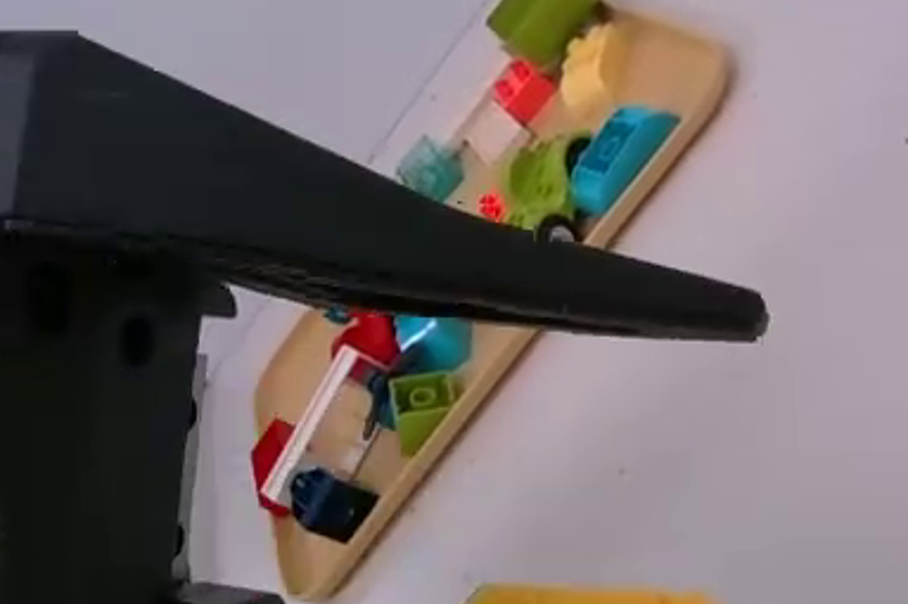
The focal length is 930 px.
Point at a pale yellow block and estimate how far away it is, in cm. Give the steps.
Location: (596, 62)
Opposite edges: (578, 113), (608, 21)
Apparent size = √((608 - 578)² + (113 - 21)²) = 97 px
Real size ≈ 5.9 cm
Distance from the camera = focal length · real size / apparent size = 930 · 5.9 / 97 = 56.6 cm
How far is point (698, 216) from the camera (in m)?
0.431
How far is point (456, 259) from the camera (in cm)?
9.4
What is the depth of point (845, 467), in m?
0.308
